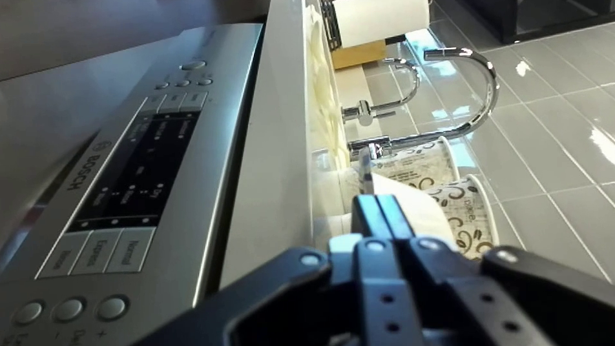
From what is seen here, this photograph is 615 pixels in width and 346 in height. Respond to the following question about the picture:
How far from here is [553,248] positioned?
0.960 metres

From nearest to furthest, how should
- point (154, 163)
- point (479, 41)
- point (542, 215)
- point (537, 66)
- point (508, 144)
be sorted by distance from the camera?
point (154, 163), point (542, 215), point (508, 144), point (537, 66), point (479, 41)

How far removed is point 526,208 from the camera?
1.061 meters

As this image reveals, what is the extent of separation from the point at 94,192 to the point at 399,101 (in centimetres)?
123.6

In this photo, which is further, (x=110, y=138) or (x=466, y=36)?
(x=466, y=36)

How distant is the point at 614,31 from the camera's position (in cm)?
163.2

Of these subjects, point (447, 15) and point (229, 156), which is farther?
point (447, 15)

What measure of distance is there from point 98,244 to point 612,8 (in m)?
2.044

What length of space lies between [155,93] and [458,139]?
3.577 ft

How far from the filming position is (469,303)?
0.097 metres

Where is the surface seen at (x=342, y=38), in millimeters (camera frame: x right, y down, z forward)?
(115, -452, 1584)

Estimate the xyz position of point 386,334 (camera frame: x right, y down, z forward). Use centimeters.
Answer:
(1.4, 2.9, 8.7)

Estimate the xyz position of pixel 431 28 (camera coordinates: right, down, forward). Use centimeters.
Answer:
(52.3, -61.0, 200.9)

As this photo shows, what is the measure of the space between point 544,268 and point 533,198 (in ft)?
3.472

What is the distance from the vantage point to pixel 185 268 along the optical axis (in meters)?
0.198

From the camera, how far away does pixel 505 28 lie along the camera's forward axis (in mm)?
1696

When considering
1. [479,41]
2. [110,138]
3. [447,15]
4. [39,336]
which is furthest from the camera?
[447,15]

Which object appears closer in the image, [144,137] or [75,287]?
[75,287]

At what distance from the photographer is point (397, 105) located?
54.94 inches

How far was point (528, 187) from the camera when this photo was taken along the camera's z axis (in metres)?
1.110

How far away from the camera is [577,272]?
11.6 centimetres

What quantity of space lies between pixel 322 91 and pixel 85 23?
0.518 m
